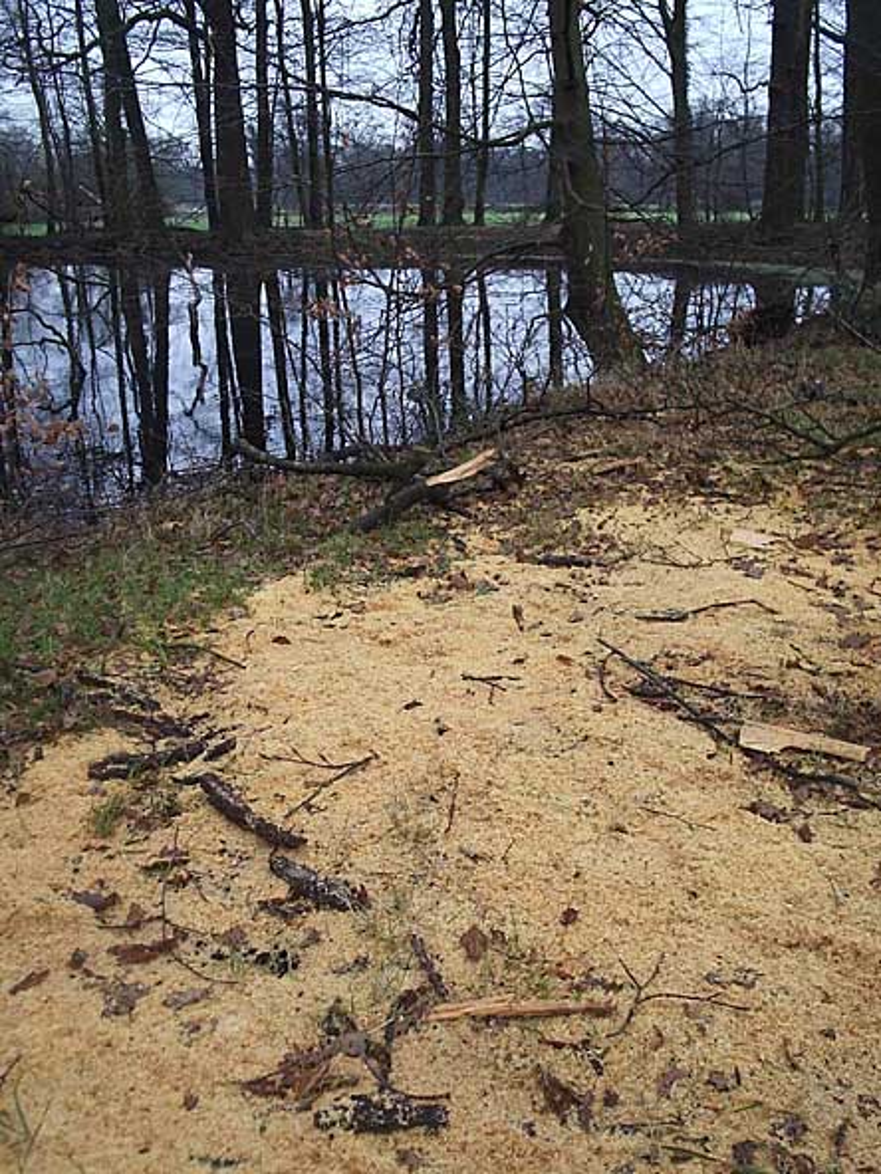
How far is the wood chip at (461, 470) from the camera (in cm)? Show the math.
Endpoints: (427, 487), (498, 454)
Actual span ≈ 41.0 cm
Span in the image = √((498 − 427)² + (487 − 454)²) = 78 px
Focal length ≈ 1080 px
Distance from the camera = focal length × actual span / span in the image = 1080 × 41.0 / 78 = 567.7 cm
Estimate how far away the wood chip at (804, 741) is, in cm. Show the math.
Endpoints: (738, 734), (867, 758)
Actual span ≈ 37.4 cm
Span in the image = √((867 − 738)² + (758 − 734)²) = 131 px
Distance from the camera = focal length × actual span / span in the image = 1080 × 37.4 / 131 = 308.3 cm
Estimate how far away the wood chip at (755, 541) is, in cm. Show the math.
Endpoints: (730, 535), (773, 544)
Actual span ≈ 19.5 cm
Span in the image = √((773 − 730)² + (544 − 535)²) = 44 px
Distance from the camera = focal length × actual span / span in the image = 1080 × 19.5 / 44 = 478.6 cm
